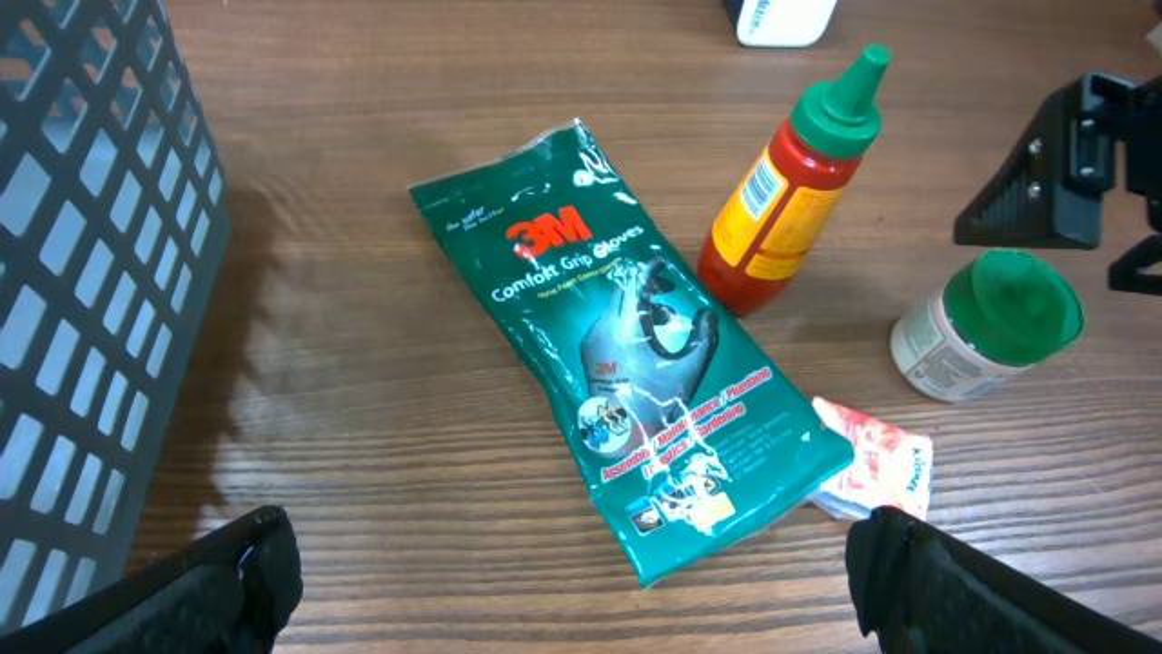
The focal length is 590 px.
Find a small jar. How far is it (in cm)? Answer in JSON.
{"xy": [999, 320], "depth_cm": 31.7}
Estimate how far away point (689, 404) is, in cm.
33.1
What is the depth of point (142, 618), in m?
0.06
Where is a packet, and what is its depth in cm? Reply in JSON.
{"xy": [703, 445], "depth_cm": 31.9}
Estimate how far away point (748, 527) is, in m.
0.30
